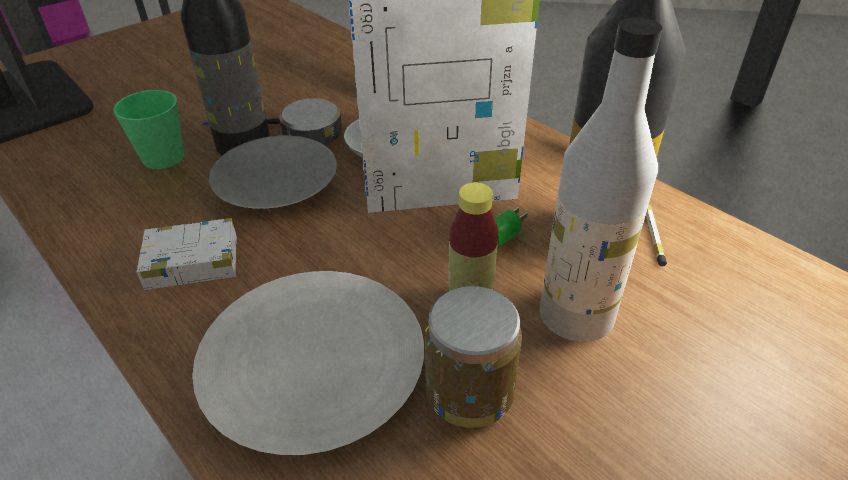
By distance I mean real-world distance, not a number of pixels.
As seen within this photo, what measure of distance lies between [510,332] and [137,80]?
32.81 inches

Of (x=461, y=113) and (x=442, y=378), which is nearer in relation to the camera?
(x=442, y=378)

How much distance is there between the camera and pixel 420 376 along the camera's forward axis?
58.9cm

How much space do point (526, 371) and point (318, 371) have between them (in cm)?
19.4

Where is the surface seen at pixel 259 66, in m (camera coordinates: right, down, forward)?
(-0.278, -0.294, 1.070)

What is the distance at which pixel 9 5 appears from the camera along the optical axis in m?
1.641

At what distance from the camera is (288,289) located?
656 millimetres

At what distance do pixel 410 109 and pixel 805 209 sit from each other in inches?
62.85

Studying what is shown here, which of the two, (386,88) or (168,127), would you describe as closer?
(386,88)

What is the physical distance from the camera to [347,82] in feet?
3.357

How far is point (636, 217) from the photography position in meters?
0.521

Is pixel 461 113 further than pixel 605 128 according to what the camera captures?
Yes

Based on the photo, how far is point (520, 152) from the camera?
0.742 meters

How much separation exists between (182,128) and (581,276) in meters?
0.641

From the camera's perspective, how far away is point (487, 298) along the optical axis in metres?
0.522

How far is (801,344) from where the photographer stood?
2.008 feet

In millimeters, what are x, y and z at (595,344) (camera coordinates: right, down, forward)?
(167, 102, 615)
